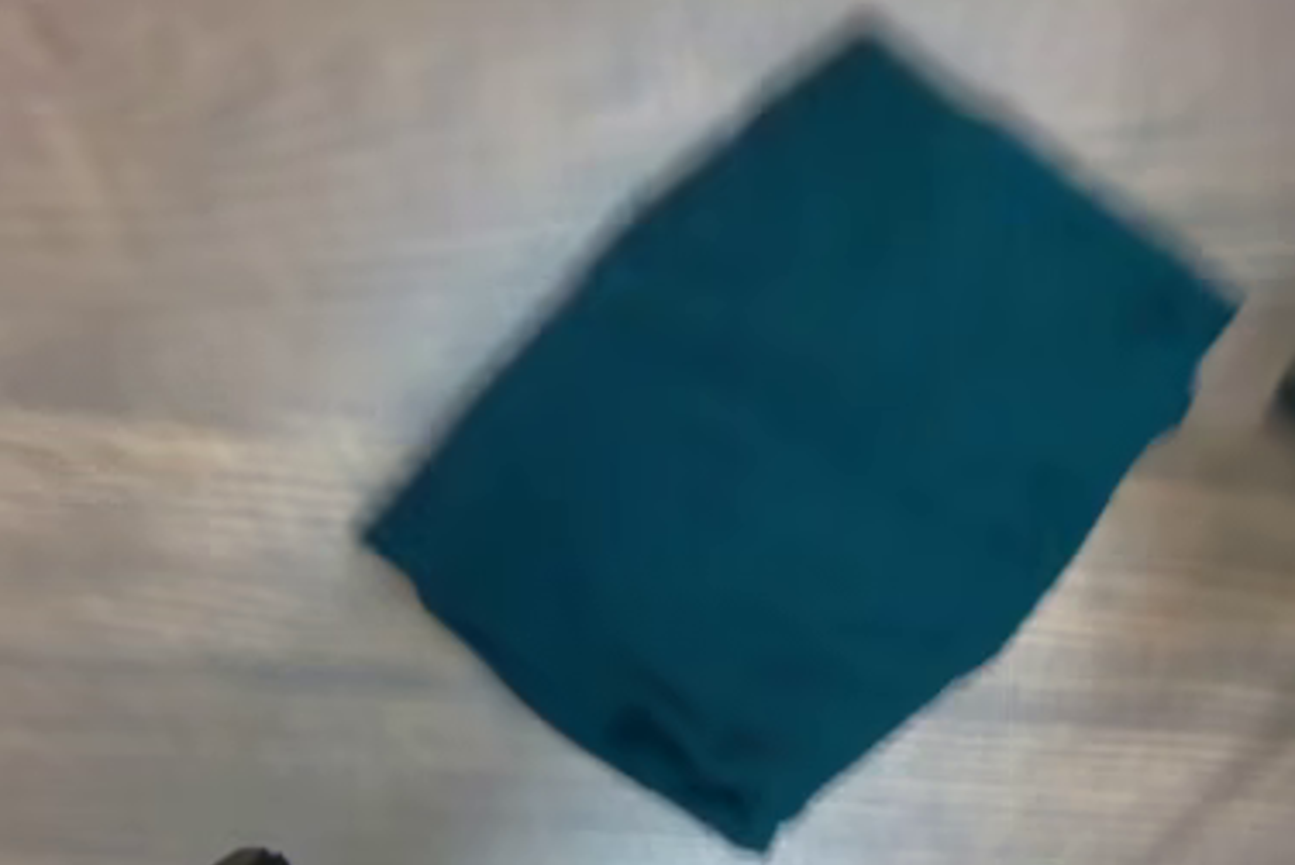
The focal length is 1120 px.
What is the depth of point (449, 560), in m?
0.35
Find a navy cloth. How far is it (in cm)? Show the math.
Position in the image: (738, 518)
Edge pixels: (562, 733), (1042, 160)
Apparent span = √((1042 - 562)² + (733 - 160)²) = 747 px
True span ≈ 24.3 cm
Depth = focal length × true span / apparent span = 1120 × 24.3 / 747 = 36.4 cm
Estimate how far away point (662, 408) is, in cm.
35.4
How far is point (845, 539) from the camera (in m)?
0.36
